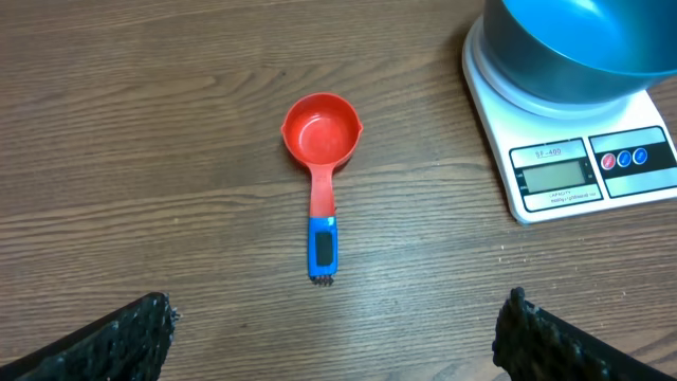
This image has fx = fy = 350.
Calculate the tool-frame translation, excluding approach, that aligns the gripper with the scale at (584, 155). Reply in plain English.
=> The alignment correction needed for the scale at (584, 155) in the gripper's own frame is 209 mm right and 28 mm down.
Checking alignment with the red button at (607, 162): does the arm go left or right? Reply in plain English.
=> Should be right.
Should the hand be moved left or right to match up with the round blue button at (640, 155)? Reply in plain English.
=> That's right.
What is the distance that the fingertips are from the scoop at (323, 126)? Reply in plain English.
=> Around 233 mm to the scoop at (323, 126).
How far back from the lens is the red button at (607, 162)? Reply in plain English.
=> 290 mm.
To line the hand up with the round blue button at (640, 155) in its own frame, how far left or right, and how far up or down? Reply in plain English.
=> It's 259 mm right and 28 mm down in the gripper's frame.
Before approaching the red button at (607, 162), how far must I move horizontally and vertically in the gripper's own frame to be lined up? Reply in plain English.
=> The alignment correction needed for the red button at (607, 162) in the gripper's own frame is 229 mm right and 33 mm down.
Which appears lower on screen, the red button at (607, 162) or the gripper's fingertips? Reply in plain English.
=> In the photo, the gripper's fingertips appear lower than the red button at (607, 162).
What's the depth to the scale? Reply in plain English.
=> The scale sits about 290 mm away.
